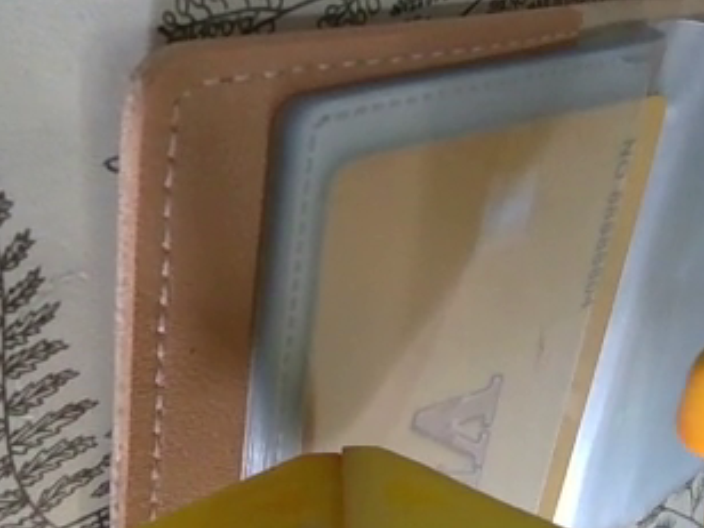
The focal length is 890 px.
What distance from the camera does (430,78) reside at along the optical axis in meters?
0.088

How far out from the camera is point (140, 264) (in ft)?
0.260

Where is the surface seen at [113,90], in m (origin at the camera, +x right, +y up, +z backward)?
(-0.020, 0.015, -0.073)

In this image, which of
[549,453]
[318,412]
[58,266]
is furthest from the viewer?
[549,453]

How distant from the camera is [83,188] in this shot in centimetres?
7.6

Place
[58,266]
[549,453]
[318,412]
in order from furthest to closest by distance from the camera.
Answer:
[549,453] > [318,412] > [58,266]

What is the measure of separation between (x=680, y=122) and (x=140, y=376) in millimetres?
84

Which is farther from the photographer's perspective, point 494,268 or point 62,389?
point 494,268

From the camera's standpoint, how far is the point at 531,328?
0.120 meters

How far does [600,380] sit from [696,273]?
0.087 ft

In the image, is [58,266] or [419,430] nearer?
[58,266]

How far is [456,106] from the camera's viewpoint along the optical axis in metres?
0.091

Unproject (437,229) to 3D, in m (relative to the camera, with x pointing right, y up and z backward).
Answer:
(0.009, 0.004, -0.098)

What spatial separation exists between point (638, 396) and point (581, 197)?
52 mm

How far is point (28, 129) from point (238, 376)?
3.5cm

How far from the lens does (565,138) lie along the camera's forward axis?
10.7 cm

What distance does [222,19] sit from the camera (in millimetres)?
77

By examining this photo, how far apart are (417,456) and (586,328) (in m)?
0.035

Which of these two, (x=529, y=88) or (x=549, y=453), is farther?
(x=549, y=453)

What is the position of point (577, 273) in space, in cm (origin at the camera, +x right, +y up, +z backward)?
(3.1, -0.1, -12.3)

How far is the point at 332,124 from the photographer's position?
82mm

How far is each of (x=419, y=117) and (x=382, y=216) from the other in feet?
0.035

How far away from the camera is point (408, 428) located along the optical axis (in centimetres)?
11.0
